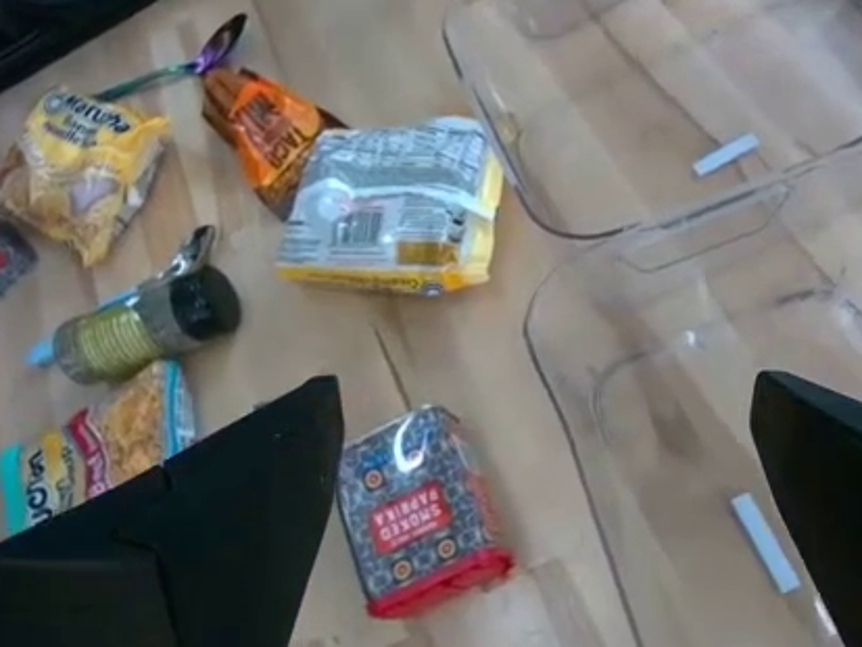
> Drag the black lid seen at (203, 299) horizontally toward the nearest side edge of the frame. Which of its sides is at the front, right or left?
left
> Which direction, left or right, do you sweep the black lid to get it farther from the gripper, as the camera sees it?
left
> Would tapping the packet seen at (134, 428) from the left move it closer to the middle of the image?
yes
